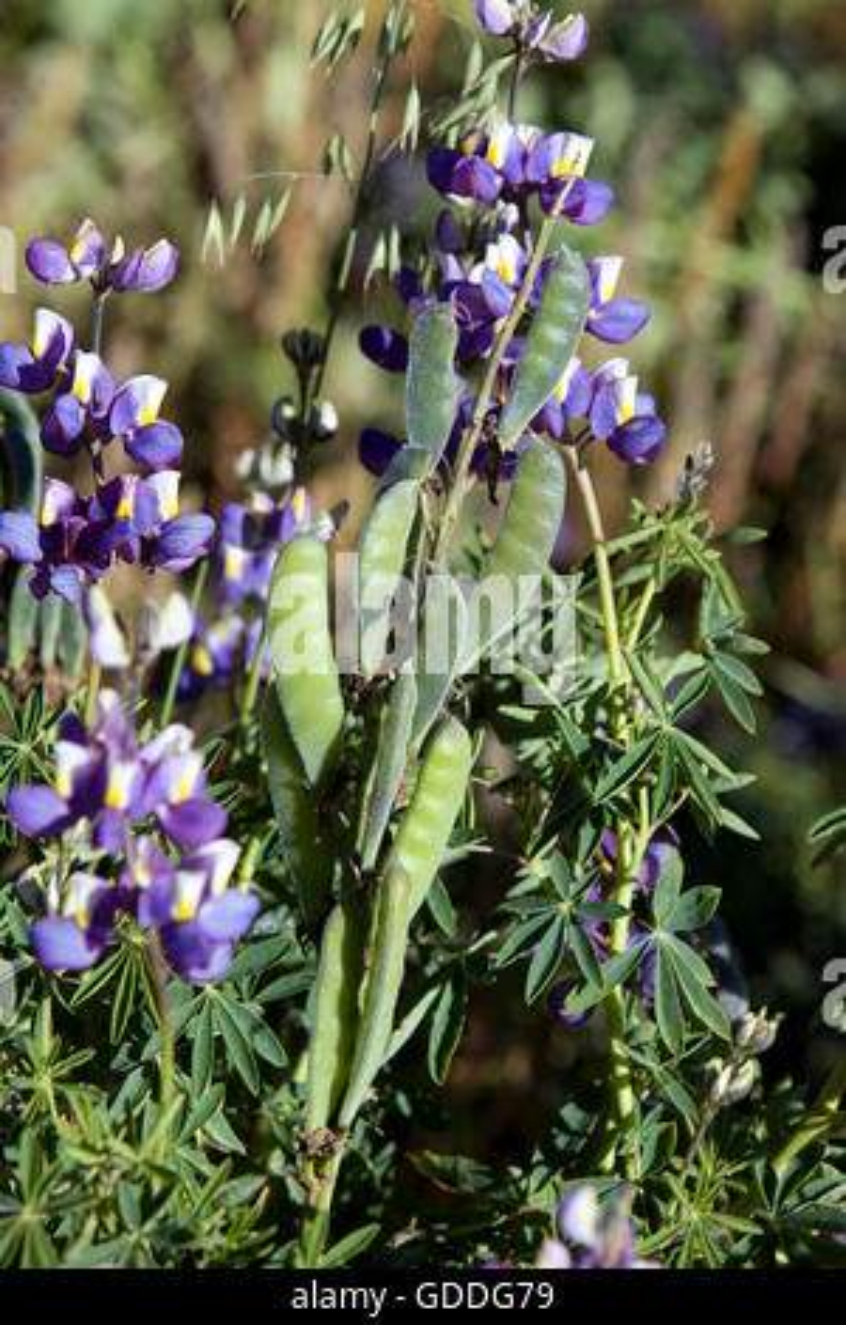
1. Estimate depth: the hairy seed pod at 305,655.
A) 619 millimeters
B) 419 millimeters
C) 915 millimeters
A)
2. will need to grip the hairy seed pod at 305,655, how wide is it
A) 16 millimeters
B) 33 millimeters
A)
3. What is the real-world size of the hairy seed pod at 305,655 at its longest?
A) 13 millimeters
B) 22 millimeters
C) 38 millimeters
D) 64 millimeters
D)
